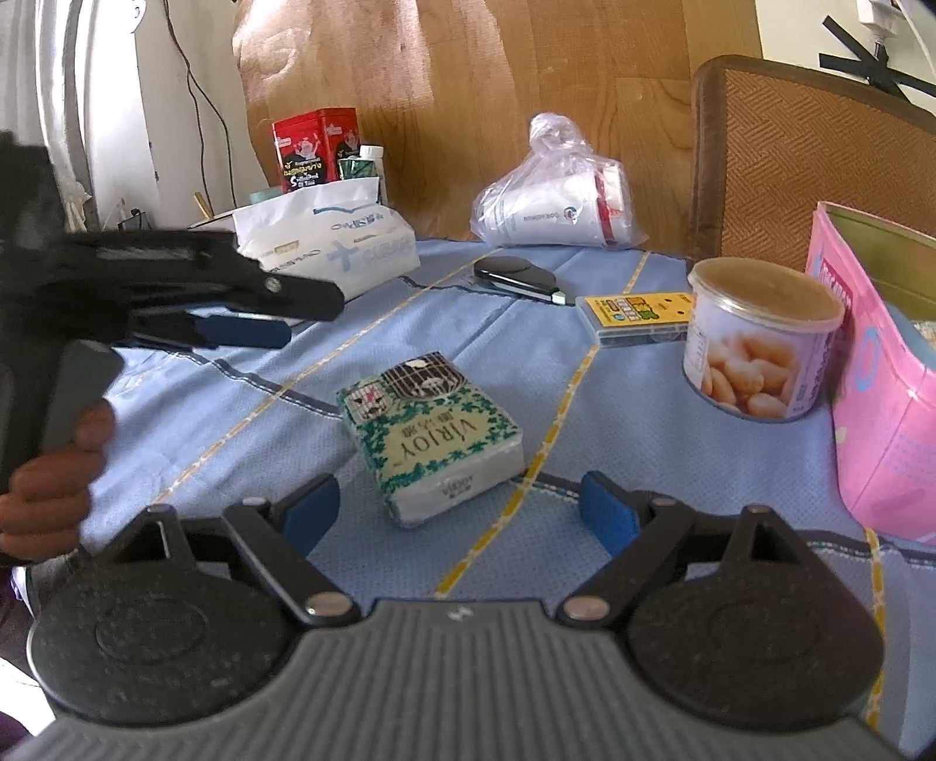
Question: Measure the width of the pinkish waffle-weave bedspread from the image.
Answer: I don't see the pinkish waffle-weave bedspread anywhere in the frame.

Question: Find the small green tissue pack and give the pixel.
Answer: (433, 431)

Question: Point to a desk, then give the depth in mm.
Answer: (585, 281), 341 millimetres

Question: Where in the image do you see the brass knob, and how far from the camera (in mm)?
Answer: There isn't a brass knob in this view.

